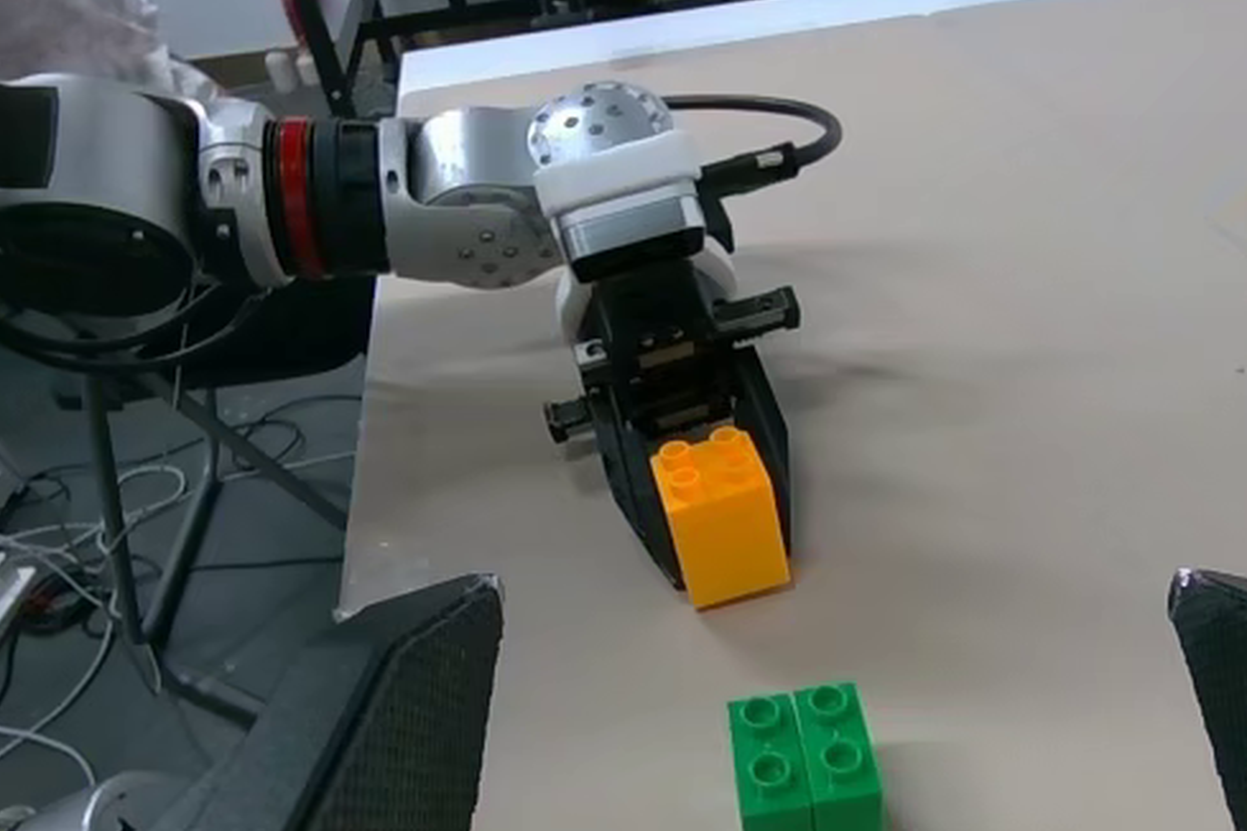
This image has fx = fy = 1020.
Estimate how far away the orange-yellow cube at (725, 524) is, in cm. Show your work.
Real size ≈ 4.8 cm
Edge pixels: (701, 441), (746, 595)
Size in the image = sqrt((746 - 701)^2 + (595 - 441)^2) = 160 px
Depth = focal length * real size / size in the image = 1020 * 4.8 / 160 = 30.6 cm
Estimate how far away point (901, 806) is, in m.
0.25
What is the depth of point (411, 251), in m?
0.36
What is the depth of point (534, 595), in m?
0.32
